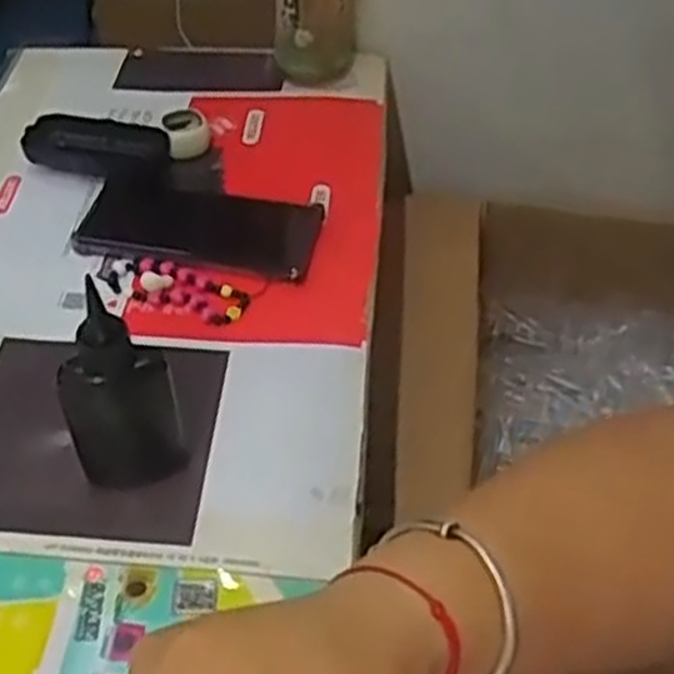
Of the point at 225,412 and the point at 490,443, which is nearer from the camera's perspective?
the point at 225,412

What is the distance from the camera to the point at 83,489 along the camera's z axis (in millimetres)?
523

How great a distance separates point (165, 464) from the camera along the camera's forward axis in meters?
0.535

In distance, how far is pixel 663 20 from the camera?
733 millimetres

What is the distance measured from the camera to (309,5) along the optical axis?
0.747 metres

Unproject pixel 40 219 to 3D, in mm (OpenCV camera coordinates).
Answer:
(-215, -85, 689)

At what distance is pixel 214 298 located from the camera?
627 mm

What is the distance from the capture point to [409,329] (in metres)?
0.849

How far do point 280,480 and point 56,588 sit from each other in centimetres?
13.3

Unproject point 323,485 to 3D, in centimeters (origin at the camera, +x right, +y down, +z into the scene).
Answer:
(-0.8, 8.2, 54.1)

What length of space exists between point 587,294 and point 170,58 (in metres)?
0.438

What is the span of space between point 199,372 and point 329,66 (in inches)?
12.46

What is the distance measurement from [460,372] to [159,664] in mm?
627

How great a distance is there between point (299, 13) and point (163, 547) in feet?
1.468

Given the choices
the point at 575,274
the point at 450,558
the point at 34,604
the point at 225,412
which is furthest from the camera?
the point at 575,274

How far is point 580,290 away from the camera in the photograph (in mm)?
920

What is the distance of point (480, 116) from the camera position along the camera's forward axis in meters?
0.841

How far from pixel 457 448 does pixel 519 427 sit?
0.056 metres

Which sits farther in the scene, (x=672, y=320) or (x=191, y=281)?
(x=672, y=320)

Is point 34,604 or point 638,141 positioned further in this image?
point 638,141

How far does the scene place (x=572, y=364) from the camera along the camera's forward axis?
909 millimetres

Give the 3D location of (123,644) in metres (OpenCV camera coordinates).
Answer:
(-0.103, 0.148, 0.468)

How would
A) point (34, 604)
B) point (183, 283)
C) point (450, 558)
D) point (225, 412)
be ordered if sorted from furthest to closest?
point (183, 283) > point (225, 412) > point (34, 604) > point (450, 558)
